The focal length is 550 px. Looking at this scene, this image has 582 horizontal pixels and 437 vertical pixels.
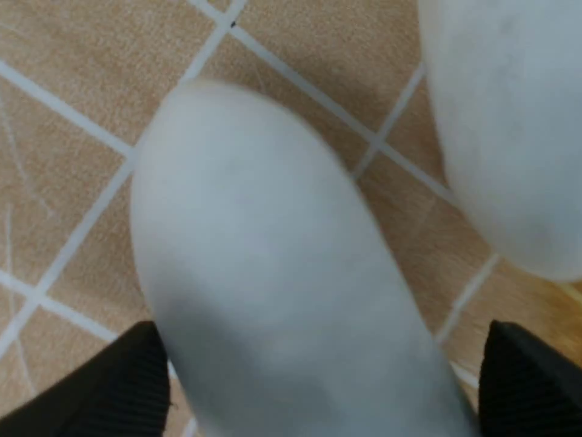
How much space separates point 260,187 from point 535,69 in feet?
0.204

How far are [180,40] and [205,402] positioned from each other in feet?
0.278

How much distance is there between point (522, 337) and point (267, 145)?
0.062 metres

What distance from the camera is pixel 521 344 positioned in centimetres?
10.0

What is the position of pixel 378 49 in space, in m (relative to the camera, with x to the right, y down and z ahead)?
(0.024, -0.045, 0.147)

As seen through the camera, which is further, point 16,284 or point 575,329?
point 575,329

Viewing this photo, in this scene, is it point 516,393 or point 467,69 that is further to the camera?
point 467,69

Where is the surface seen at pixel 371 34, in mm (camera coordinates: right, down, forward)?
(22, -49, 147)

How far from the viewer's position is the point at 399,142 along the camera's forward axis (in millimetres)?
149

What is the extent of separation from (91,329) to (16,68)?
6.3 centimetres

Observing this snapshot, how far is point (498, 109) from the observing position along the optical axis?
0.118m

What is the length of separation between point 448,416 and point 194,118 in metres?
0.077

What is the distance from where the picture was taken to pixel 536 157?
4.62 inches

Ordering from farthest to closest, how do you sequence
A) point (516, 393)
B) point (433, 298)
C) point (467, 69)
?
1. point (433, 298)
2. point (467, 69)
3. point (516, 393)

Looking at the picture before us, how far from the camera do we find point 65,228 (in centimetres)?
13.2

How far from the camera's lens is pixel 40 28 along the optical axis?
12.8cm

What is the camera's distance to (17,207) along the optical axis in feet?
0.424

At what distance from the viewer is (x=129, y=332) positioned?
10.8 cm

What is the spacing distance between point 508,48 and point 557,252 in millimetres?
48

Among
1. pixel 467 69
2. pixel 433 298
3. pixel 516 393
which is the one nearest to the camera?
pixel 516 393

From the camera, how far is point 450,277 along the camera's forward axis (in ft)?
0.510

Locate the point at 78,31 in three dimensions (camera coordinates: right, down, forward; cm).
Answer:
(-4.9, -4.3, 13.0)

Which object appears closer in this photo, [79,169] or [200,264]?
[200,264]
